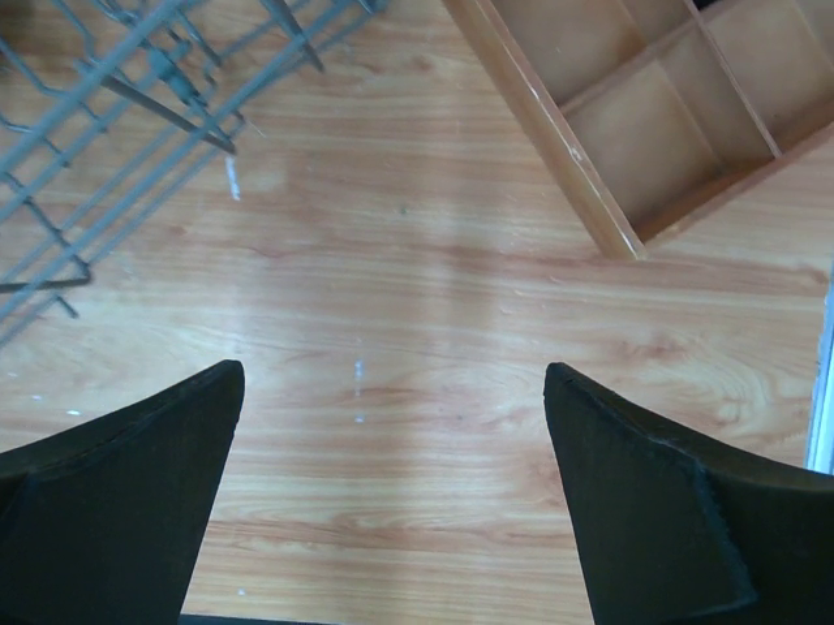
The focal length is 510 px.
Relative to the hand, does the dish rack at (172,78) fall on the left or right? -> left
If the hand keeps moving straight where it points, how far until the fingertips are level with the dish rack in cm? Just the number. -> 18.4
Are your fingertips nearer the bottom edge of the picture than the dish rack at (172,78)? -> yes
